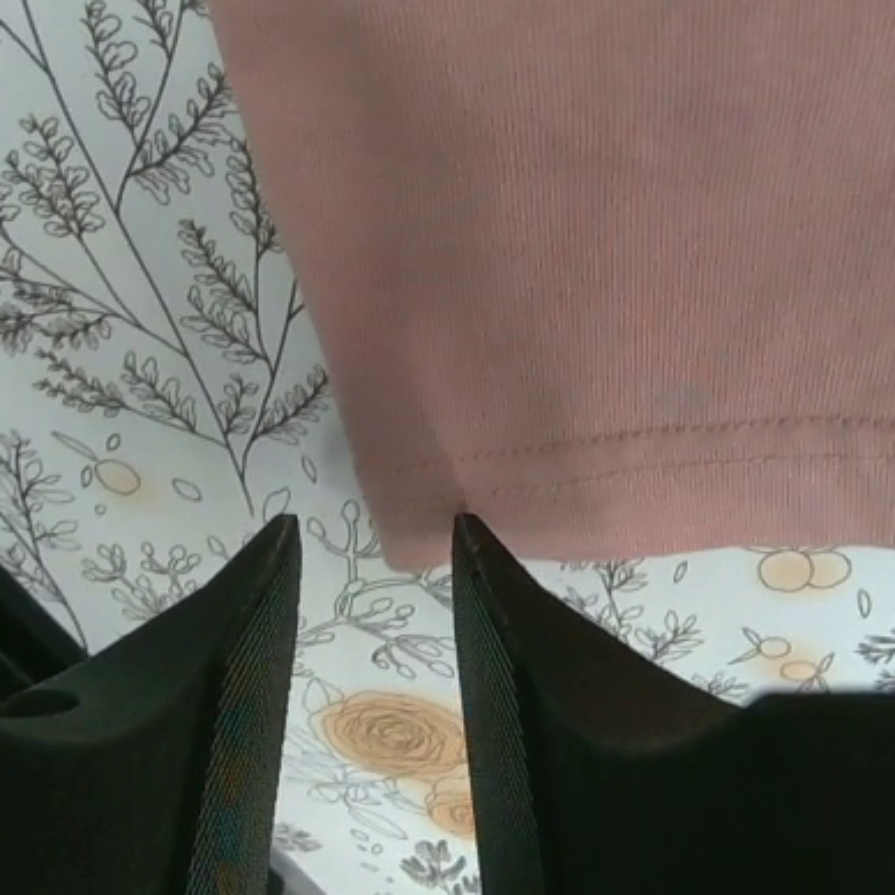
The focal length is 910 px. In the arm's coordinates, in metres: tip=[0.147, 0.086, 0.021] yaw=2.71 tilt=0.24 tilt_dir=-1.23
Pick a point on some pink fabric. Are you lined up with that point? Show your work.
Pink fabric: pixel (690, 171)
Where the gripper would land: (384, 485)
Offset right in the image ≈ 0.039 m
Offset up in the image ≈ 0.061 m
Image right, in the arm's axes = (cos(yaw), sin(yaw)) = (cos(2.71), sin(2.71)) = (-0.908, 0.418)
Image up, in the arm's axes = (-sin(yaw), cos(yaw)) = (-0.418, -0.908)
Move = offset right × image right + offset up × image up = 0.039 × (-0.908, 0.418) + 0.061 × (-0.418, -0.908) = (-0.061, -0.039) m
Target = tip + move = (0.147, 0.086) + (-0.061, -0.039) = (0.086, 0.047) m
Distance to move = √((-0.061)² + (-0.039)²) = 0.072 m
Lined up (within 0.02 m)? 0.072 ≥ 0.02, so no
